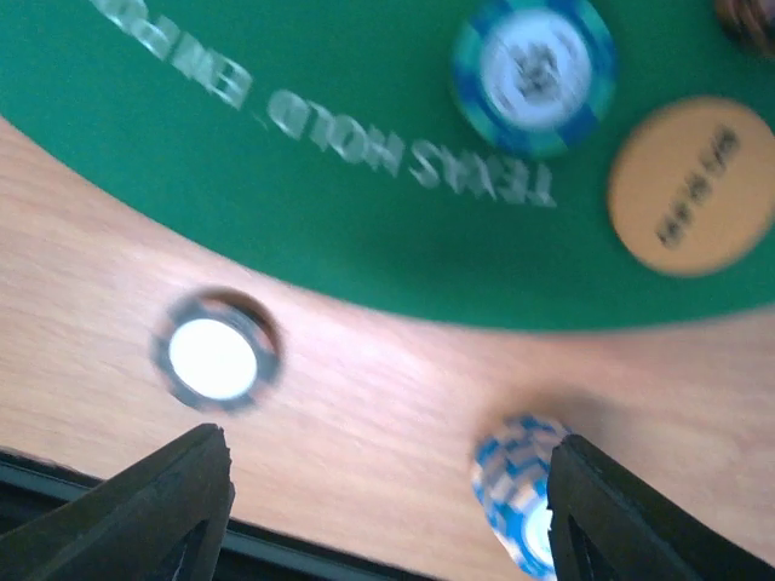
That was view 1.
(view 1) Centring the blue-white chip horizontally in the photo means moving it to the left.
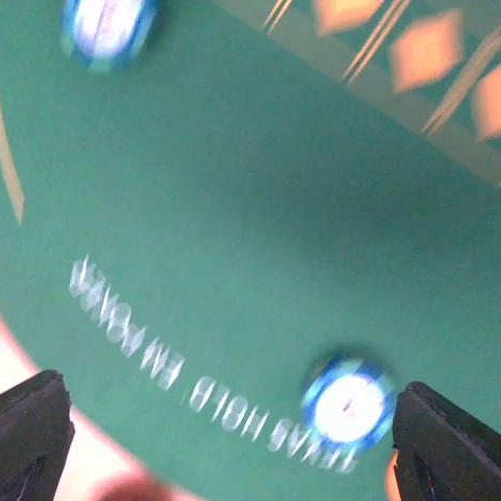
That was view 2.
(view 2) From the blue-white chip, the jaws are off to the left as seen in the photo.
